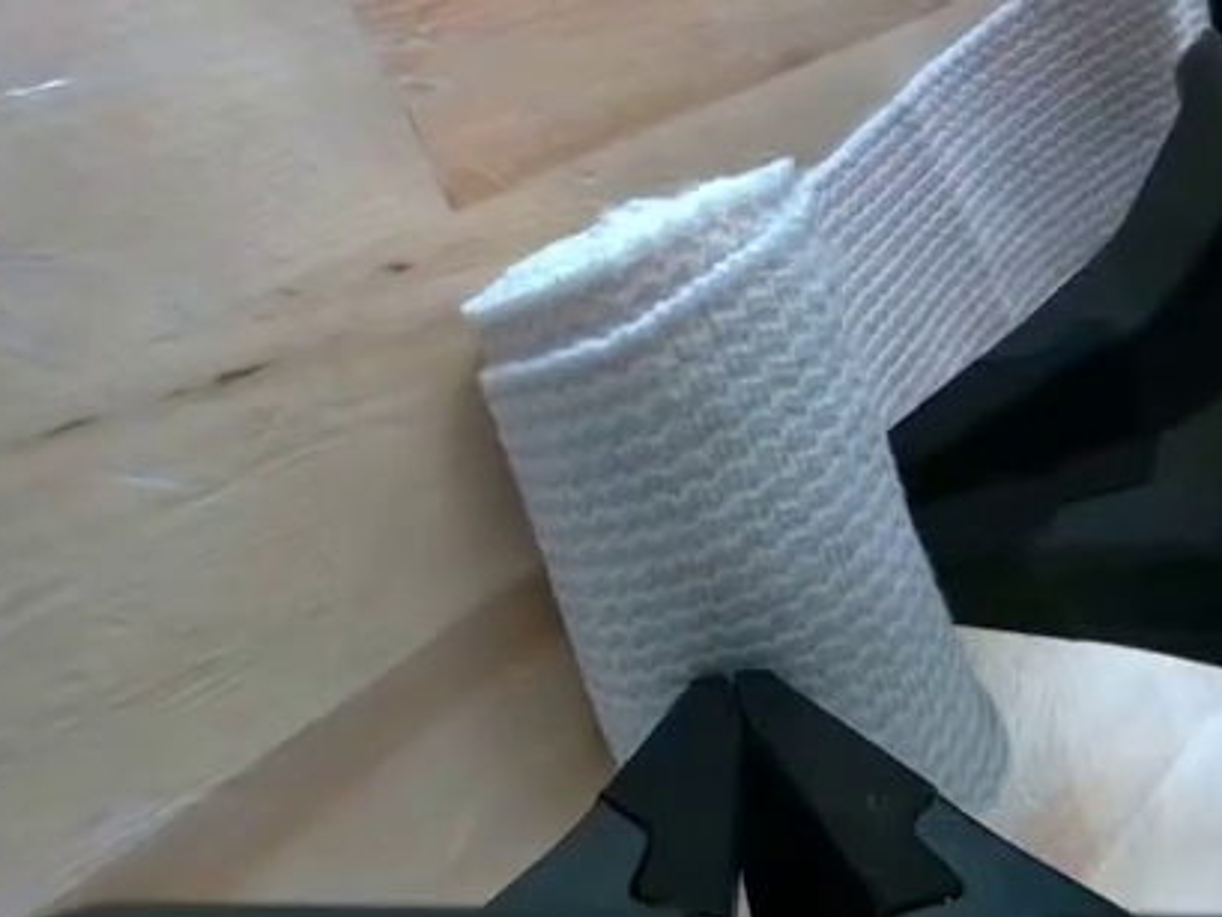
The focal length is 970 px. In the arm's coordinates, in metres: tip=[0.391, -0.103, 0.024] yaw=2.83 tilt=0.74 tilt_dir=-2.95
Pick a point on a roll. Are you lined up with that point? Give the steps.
Roll: pixel (715, 512)
Going straight down, the gripper lands at: (584, 685)
Gap right in the image ≈ -0.004 m
Gap up in the image ≈ 0.023 m
Image right, in the arm's axes = (cos(yaw), sin(yaw)) = (cos(2.83), sin(2.83)) = (-0.952, 0.307)
Image up, in the arm's axes = (-sin(yaw), cos(yaw)) = (-0.307, -0.952)
Move = gap right × image right + gap up × image up = -0.004 × (-0.952, 0.307) + 0.023 × (-0.307, -0.952) = (-0.003, -0.023) m
New position = tip + move = (0.391, -0.103) + (-0.003, -0.023) = (0.388, -0.126) m
Length of the move = √((-0.003)² + (-0.023)²) = 0.023 m
Lined up (within 0.02 m)? 0.023 ≥ 0.02, so no
